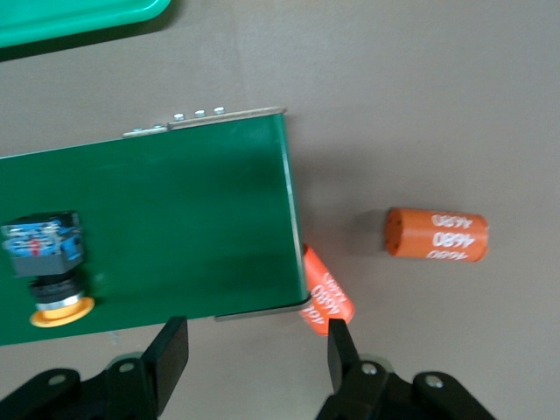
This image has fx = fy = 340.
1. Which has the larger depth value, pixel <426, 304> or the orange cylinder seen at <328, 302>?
pixel <426, 304>
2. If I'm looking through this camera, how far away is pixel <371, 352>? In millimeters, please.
378
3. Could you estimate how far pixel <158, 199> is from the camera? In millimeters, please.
246
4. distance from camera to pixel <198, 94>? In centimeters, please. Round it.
29
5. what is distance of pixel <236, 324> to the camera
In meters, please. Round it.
0.36
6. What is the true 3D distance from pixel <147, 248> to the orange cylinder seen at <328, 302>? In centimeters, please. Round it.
16
